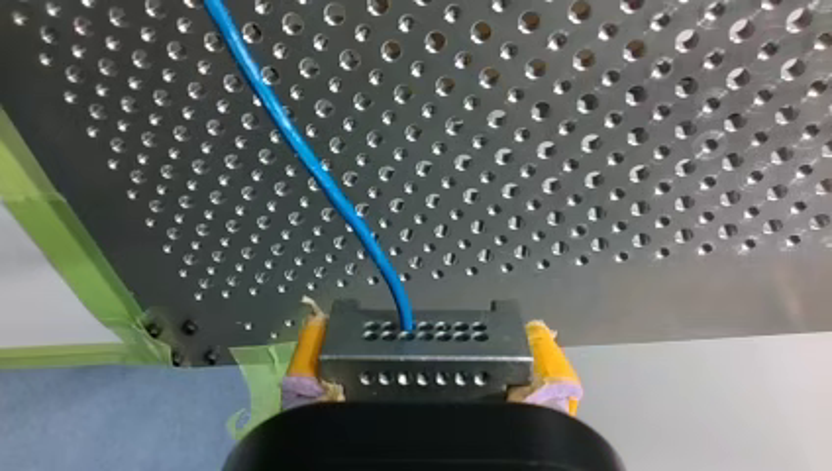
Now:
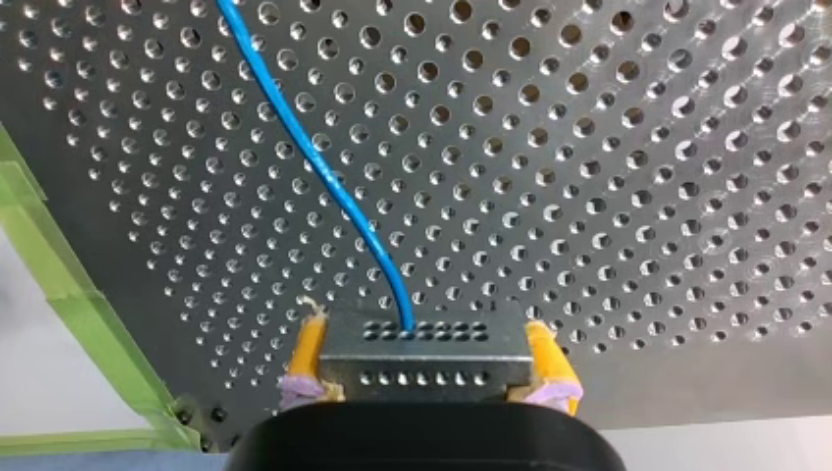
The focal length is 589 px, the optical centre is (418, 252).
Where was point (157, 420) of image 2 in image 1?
[127, 334]
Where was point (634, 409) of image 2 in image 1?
[614, 325]
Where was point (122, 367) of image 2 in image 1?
[87, 277]
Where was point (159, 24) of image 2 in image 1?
out of view
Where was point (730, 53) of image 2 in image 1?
out of view
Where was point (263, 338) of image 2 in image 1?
[234, 247]
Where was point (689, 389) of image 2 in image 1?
[670, 305]
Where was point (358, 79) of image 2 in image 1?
out of view
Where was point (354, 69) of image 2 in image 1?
out of view
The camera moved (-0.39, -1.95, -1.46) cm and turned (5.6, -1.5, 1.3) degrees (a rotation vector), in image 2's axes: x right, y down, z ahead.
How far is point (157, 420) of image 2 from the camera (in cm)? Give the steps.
Same point in image 1: (127, 334)
Lens distortion: small
Corrected for the turn = (127, 334) rotated by (-5.6, 1.5, -1.3) degrees = (143, 399)
Shift in y = 399 - 420 = -21 px
Pixels from centre = 399 - 252 = 147 px
Depth = (focal length * move down - pixels from centre * move ahead) / shift = (589 * (-1.95) - 147 * (-1.46)) / (-21) = (-1148.55 - (-214.62)) / (-21) = -933.93 / (-21) = 44.5 cm
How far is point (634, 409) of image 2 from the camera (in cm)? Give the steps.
Same point in image 1: (614, 325)
Lens distortion: small
Corrected for the turn = (614, 325) rotated by (-5.6, 1.5, -1.3) degrees = (637, 381)
Shift in y = 381 - 409 = -28 px
Pixels from centre = 381 - 252 = 129 px
Depth = (focal length * move down - pixels from centre * move ahead) / shift = (589 * (-1.95) - 129 * (-1.46)) / (-28) = (-1148.55 - (-188.34)) / (-28) = -960.21 / (-28) = 34.3 cm
